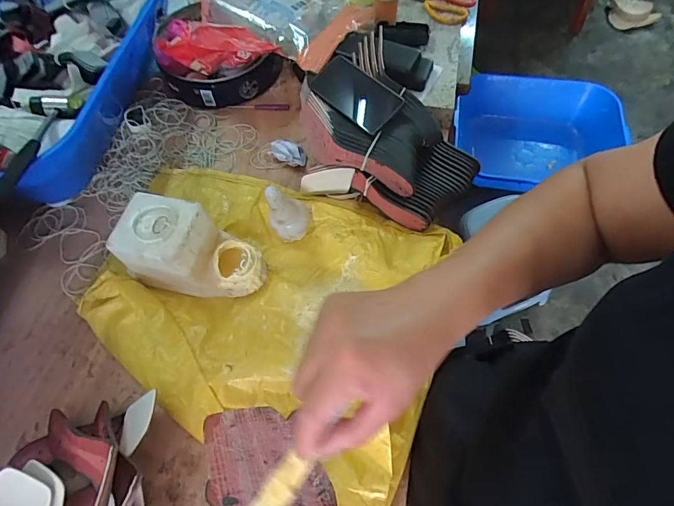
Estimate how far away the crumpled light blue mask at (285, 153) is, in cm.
80.9
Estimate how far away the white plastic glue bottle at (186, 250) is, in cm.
65.2
